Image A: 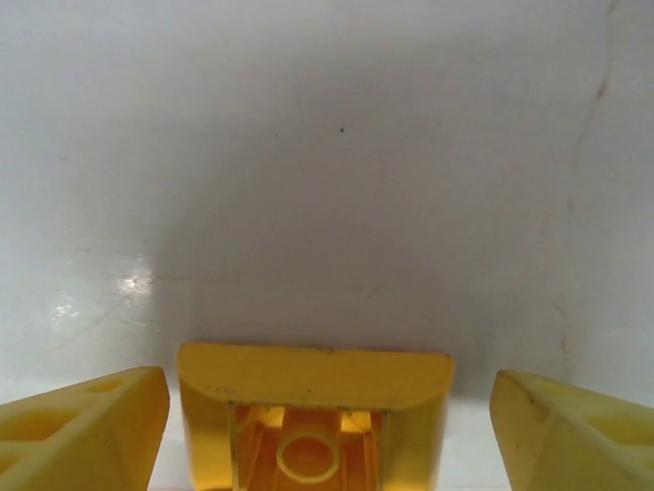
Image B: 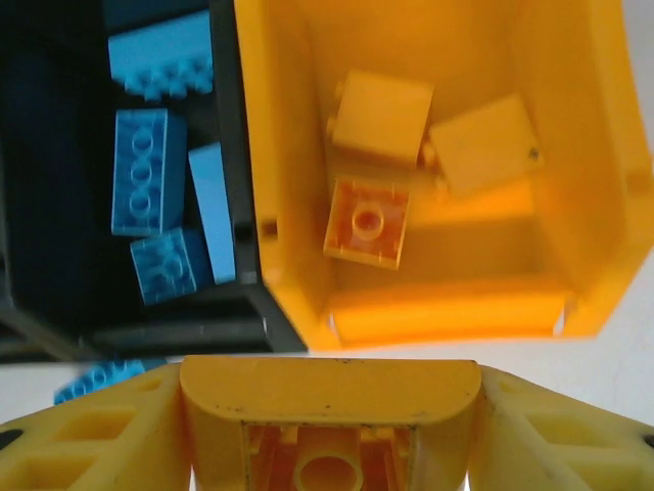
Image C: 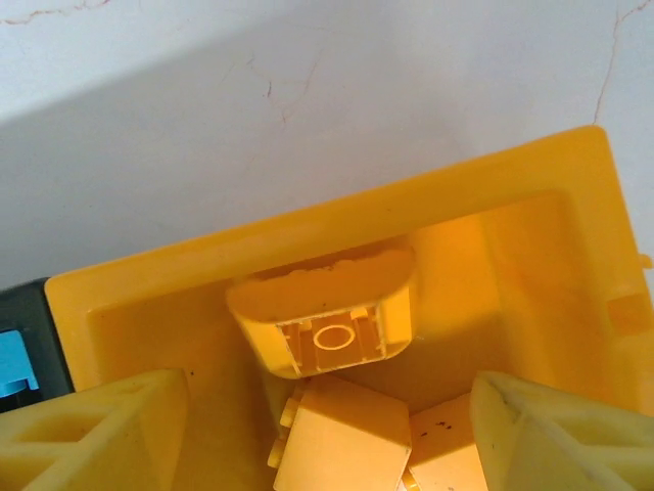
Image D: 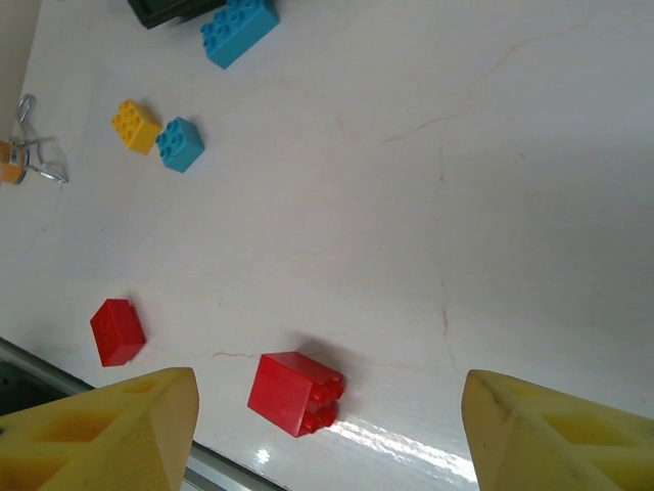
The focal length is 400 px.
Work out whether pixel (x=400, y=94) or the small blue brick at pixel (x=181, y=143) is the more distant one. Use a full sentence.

Of the two, pixel (x=400, y=94) and the small blue brick at pixel (x=181, y=143), the farther is the small blue brick at pixel (x=181, y=143).

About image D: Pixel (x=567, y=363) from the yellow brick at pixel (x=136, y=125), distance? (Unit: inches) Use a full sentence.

From pixel (x=567, y=363) to the yellow brick at pixel (x=136, y=125) it is 14.7 in.

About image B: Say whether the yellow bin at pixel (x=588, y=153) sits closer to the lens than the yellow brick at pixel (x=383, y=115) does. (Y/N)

Y

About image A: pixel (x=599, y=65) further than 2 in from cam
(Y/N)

Y

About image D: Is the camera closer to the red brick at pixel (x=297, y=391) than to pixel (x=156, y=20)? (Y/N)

Y

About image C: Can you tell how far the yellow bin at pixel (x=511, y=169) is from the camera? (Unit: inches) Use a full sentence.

The depth at the yellow bin at pixel (x=511, y=169) is 2.9 in.

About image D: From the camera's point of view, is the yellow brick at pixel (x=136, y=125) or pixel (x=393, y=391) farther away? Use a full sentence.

Comparing how far pixel (x=393, y=391) and the yellow brick at pixel (x=136, y=125) are from the camera, the farther is the yellow brick at pixel (x=136, y=125).

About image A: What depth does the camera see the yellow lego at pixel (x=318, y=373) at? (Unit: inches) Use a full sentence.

The distance from the camera to the yellow lego at pixel (x=318, y=373) is 3.4 in.

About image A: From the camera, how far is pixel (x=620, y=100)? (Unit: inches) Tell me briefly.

The depth at pixel (x=620, y=100) is 3.1 in.

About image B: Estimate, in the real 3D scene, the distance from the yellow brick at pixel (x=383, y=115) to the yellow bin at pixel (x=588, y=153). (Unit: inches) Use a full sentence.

The segment joining the yellow brick at pixel (x=383, y=115) and the yellow bin at pixel (x=588, y=153) has a length of 3.1 in.

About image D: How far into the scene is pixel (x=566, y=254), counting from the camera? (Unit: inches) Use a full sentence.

The estimated depth of pixel (x=566, y=254) from the camera is 7.1 in.

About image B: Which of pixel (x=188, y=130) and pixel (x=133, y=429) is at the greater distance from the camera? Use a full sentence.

Between pixel (x=133, y=429) and pixel (x=188, y=130), the one that lies farther from the camera is pixel (x=188, y=130).

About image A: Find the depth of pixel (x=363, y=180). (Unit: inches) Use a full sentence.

From the look of it, pixel (x=363, y=180) is 3.4 in from the camera.

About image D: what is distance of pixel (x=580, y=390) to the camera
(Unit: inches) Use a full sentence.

From the look of it, pixel (x=580, y=390) is 6.7 in from the camera.

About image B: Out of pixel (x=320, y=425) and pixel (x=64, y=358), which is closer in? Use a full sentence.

For pixel (x=320, y=425) versus pixel (x=64, y=358), closer to the camera is pixel (x=320, y=425).

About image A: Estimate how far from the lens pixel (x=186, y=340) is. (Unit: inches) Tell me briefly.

Pixel (x=186, y=340) sits 3.9 in from the camera.

